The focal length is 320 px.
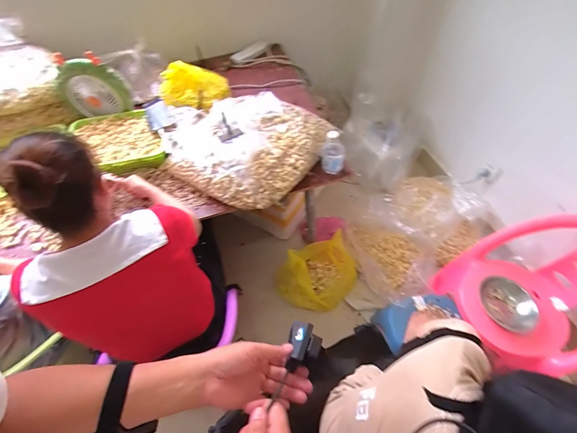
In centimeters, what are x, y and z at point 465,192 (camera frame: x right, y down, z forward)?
(73.1, -9.9, 131.6)

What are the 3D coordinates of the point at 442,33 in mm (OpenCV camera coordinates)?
(649, -773, 1343)

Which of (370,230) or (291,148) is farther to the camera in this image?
(370,230)

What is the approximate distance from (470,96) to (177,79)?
3.960 feet

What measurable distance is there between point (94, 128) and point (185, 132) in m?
0.302

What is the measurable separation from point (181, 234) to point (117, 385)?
14.95 inches

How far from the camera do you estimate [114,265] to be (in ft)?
2.095

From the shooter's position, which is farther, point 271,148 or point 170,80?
point 170,80

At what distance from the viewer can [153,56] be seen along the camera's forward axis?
4.028 feet

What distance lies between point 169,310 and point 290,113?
26.87 inches

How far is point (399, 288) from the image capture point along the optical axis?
1273mm

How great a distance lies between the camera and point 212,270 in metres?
1.031

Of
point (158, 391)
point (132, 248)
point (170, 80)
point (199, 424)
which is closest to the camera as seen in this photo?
point (158, 391)

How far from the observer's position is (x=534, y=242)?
115.6cm

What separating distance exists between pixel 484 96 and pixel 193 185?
124.6 centimetres

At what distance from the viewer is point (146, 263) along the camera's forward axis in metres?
0.669

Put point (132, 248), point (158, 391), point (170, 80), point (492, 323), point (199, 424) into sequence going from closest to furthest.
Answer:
1. point (158, 391)
2. point (132, 248)
3. point (199, 424)
4. point (492, 323)
5. point (170, 80)

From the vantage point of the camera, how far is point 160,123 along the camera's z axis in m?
1.125

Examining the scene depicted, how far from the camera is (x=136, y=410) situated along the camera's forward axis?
0.354 meters

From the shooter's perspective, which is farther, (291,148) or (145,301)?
(291,148)

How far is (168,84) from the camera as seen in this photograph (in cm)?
114.0

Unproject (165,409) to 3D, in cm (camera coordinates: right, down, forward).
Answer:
(-14.2, 22.2, 36.6)

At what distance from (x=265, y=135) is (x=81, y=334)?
70.2cm
